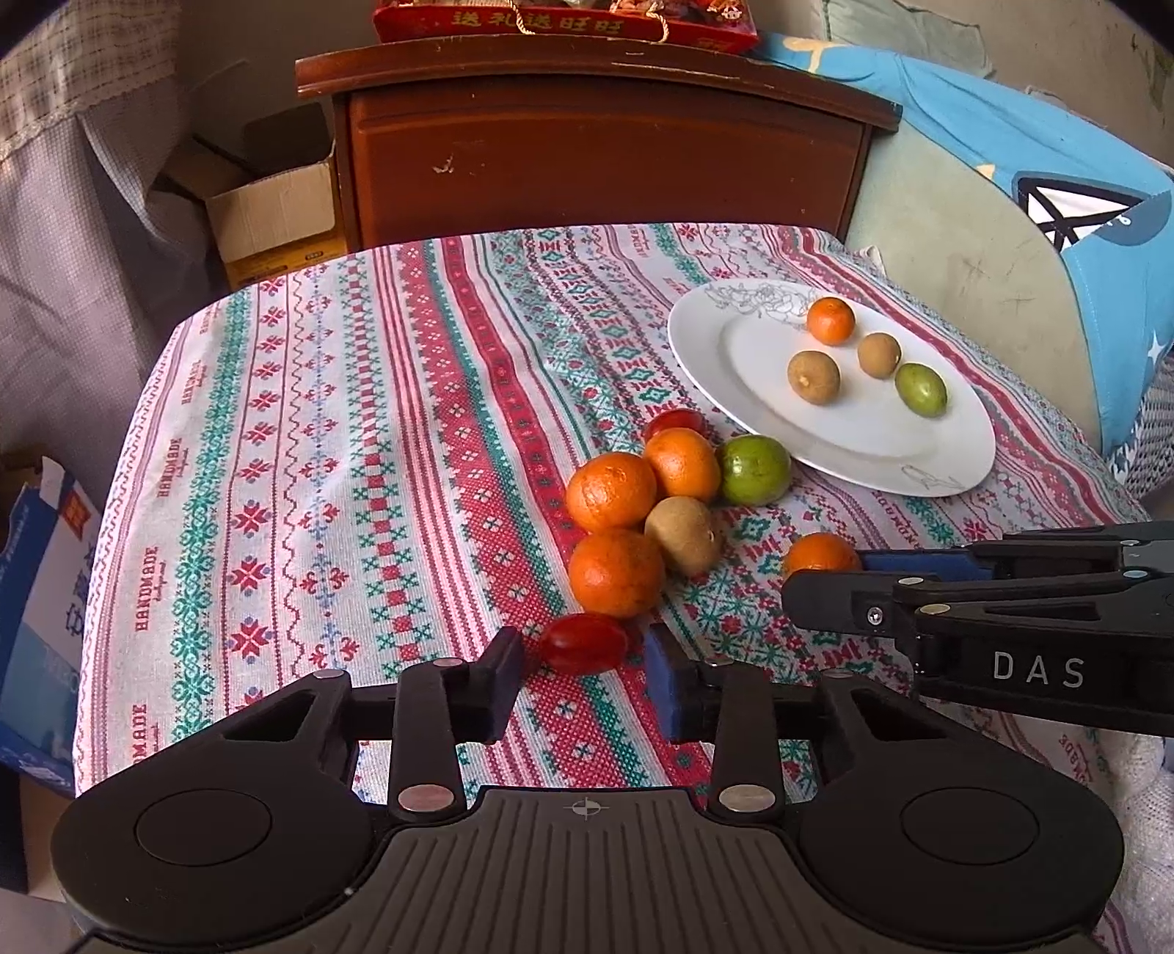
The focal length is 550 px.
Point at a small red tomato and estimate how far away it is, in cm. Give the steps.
Position in the image: (580, 643)
Edges: (538, 644), (626, 644)
Size in the image = 626 - 538 = 88 px
Physical size ≈ 2.7 cm
Depth = focal length · physical size / size in the image = 550 · 2.7 / 88 = 16.9 cm
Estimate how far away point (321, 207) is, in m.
0.400
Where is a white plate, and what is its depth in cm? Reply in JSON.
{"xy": [735, 332], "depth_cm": 30.6}
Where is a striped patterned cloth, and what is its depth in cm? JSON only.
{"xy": [352, 452], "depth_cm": 22.0}
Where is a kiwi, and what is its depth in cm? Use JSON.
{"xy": [813, 372], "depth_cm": 25.5}
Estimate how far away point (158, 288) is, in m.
0.349
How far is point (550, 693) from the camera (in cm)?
16.3
